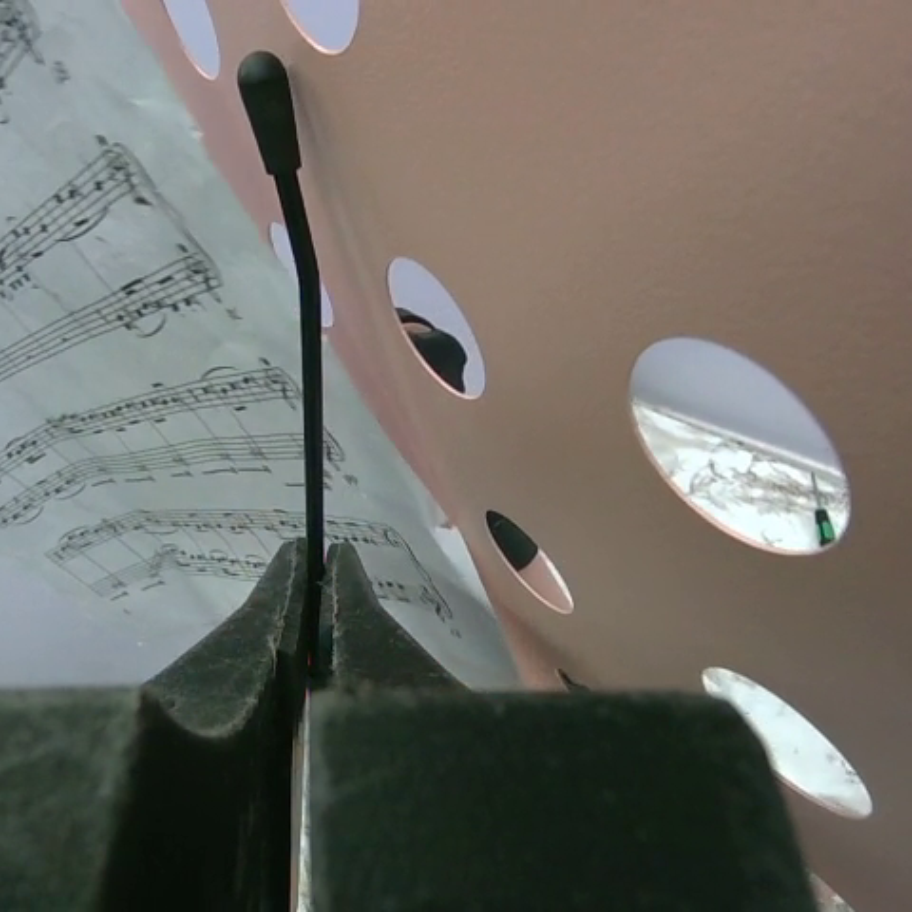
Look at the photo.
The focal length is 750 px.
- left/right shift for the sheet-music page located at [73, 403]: left: 6.9 centimeters
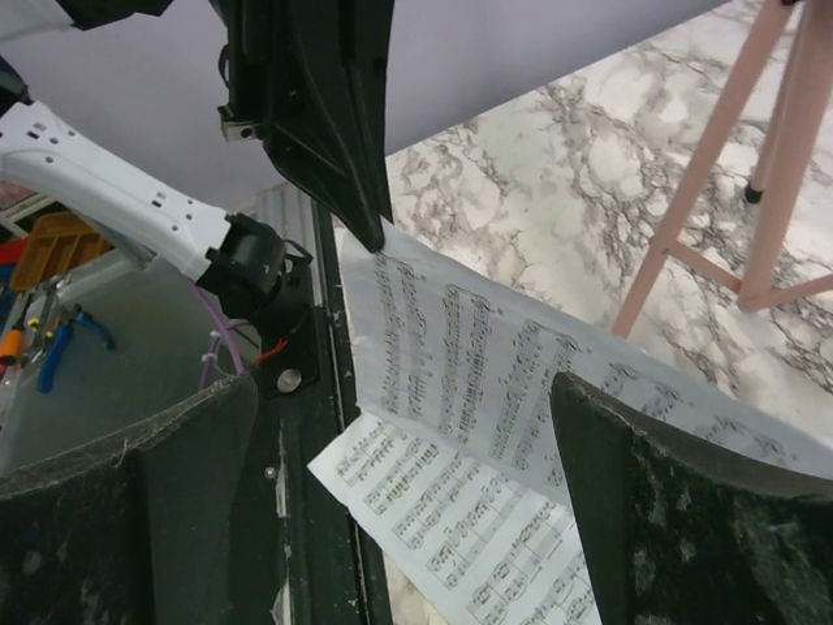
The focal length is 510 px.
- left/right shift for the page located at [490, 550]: right: 6.1 centimeters
